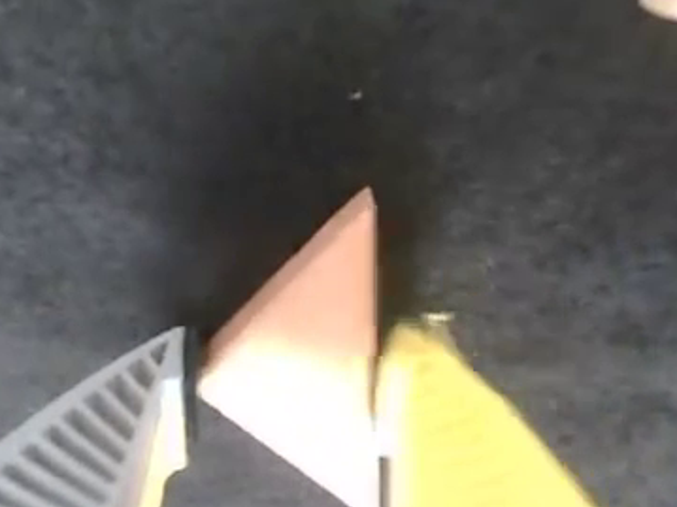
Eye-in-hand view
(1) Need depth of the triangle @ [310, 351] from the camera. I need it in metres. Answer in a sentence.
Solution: The triangle @ [310, 351] sits about 0.115 metres away.
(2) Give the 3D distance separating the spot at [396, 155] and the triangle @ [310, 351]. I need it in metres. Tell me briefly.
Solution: Straight line: 0.029 metres.
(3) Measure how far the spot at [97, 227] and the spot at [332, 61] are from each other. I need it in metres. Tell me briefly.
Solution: Estimated: 0.036 metres.
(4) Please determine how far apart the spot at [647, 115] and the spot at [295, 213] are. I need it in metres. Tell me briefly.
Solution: Roughly 0.043 metres.
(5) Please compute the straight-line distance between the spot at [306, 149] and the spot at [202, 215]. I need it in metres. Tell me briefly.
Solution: roughly 0.016 metres
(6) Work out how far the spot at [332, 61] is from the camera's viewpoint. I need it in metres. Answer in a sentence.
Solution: It's roughly 0.098 metres from the lens.
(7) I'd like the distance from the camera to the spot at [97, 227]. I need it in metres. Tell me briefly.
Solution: Close to 0.106 metres.
